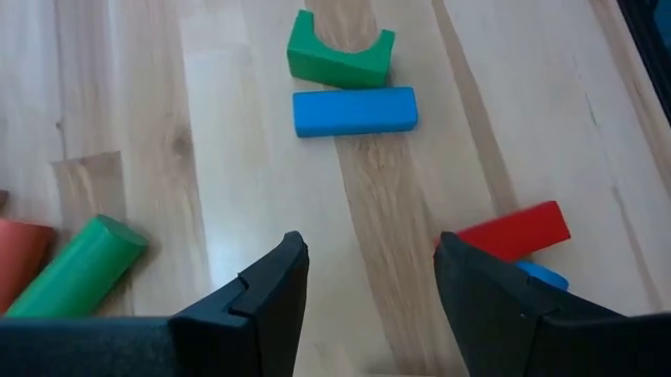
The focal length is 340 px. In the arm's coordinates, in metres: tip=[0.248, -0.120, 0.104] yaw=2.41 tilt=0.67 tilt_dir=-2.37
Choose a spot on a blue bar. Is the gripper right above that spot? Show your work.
Blue bar: at (333, 113)
Where the gripper would land: (347, 274)
Gap right in the picture ~ -0.010 m
Gap up in the picture ~ 0.092 m
Picture right, in the arm's axes = (cos(yaw), sin(yaw)) = (cos(2.41), sin(2.41)) = (-0.744, 0.668)
Picture up, in the arm's axes = (-sin(yaw), cos(yaw)) = (-0.668, -0.744)
Move = gap right * picture right + gap up * picture up = -0.010 * (-0.744, 0.668) + 0.092 * (-0.668, -0.744) = (-0.054, -0.075) m
Target = tip + move = (0.248, -0.120) + (-0.054, -0.075) = (0.194, -0.195) m
Distance to move = sqrt((-0.054)**2 + (-0.075)**2) = 0.092 m
Lined up (within 0.02 m)? 0.092 >= 0.02, so no
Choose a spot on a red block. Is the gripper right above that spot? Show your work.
Red block: at (527, 230)
Where the gripper would land: (347, 274)
Gap right in the picture ~ 0.104 m
Gap up in the picture ~ 0.023 m
Picture right, in the arm's axes = (cos(yaw), sin(yaw)) = (cos(2.41), sin(2.41)) = (-0.744, 0.668)
Picture up, in the arm's axes = (-sin(yaw), cos(yaw)) = (-0.668, -0.744)
Move = gap right * picture right + gap up * picture up = 0.104 * (-0.744, 0.668) + 0.023 * (-0.668, -0.744) = (-0.093, 0.052) m
Target = tip + move = (0.248, -0.120) + (-0.093, 0.052) = (0.155, -0.068) m
Distance to move = sqrt((-0.093)**2 + 0.052**2) = 0.107 m
Lined up (within 0.02 m)? 0.107 >= 0.02, so no
